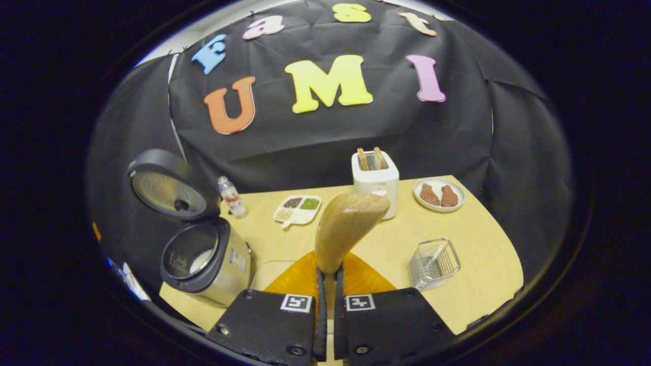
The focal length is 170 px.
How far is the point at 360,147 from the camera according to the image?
72.0 cm

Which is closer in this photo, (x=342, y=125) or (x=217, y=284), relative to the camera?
(x=217, y=284)

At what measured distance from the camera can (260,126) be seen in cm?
68.4

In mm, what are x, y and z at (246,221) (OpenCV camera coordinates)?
(-318, 164, 587)

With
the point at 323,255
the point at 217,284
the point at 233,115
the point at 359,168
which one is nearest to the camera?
the point at 323,255

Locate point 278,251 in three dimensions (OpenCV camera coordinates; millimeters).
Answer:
(-140, 221, 433)

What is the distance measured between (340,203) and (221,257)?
0.964 feet

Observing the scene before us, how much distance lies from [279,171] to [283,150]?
124 millimetres

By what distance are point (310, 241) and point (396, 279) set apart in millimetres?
270

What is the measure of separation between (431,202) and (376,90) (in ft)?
1.871

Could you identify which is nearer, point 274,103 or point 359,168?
point 359,168

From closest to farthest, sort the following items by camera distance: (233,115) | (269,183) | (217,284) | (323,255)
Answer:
(323,255)
(217,284)
(233,115)
(269,183)

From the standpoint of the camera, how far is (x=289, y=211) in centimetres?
58.5

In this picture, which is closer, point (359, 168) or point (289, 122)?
point (359, 168)

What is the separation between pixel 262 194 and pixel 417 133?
82.6 centimetres

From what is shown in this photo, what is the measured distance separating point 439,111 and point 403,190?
49.8cm

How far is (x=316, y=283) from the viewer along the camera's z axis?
0.279 ft

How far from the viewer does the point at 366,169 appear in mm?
463

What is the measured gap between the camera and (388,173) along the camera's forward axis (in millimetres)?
415

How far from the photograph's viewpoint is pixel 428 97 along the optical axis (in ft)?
1.799

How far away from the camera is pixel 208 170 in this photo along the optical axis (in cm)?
73.2

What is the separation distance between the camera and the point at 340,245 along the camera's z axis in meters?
0.088

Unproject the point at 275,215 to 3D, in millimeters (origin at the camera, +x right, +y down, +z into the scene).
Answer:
(-187, 125, 573)
